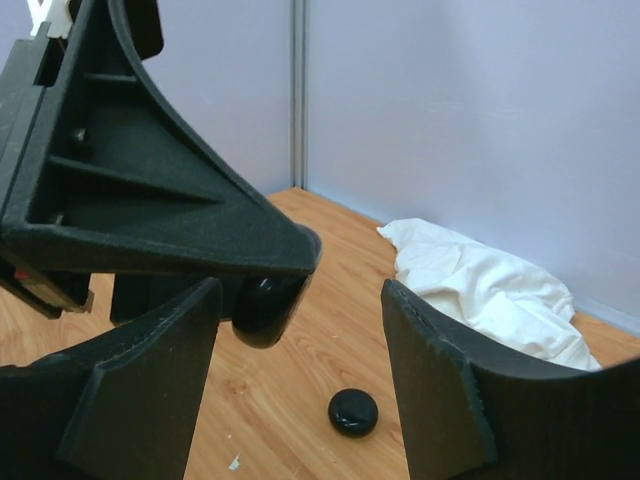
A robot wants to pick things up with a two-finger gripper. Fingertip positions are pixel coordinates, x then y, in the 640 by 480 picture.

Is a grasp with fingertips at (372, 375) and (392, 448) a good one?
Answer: No

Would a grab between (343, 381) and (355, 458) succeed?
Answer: Yes

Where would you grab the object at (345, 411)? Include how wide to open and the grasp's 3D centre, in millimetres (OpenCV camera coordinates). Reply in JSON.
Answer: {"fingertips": [[317, 410], [387, 422]], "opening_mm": 70, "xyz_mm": [35, 178, 385]}

